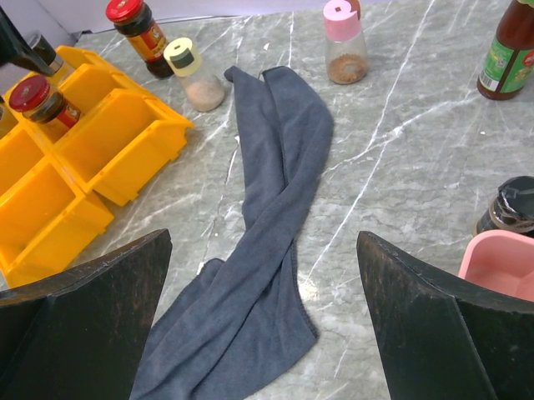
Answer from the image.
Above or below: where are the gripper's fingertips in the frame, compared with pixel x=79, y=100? below
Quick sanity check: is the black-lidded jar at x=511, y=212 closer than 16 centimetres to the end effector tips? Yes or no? no
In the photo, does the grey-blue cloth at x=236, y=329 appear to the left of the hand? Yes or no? yes
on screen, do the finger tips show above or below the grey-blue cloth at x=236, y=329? above
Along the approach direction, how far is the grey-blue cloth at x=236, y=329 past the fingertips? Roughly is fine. approx. 4 centimetres
